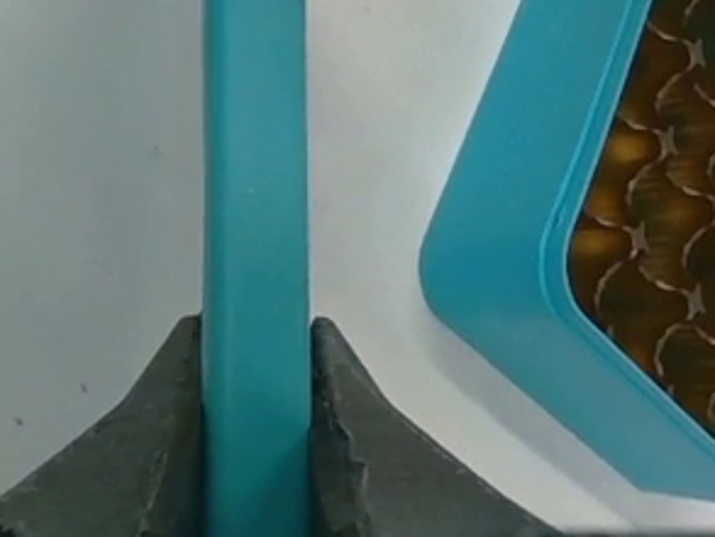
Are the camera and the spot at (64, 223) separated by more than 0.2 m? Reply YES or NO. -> YES
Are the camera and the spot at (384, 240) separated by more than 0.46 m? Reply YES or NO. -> NO
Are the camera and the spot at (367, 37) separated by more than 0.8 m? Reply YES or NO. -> NO
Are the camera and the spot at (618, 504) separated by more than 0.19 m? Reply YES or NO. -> YES
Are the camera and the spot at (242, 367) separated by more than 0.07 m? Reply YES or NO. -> YES
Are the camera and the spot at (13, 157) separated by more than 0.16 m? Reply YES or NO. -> YES
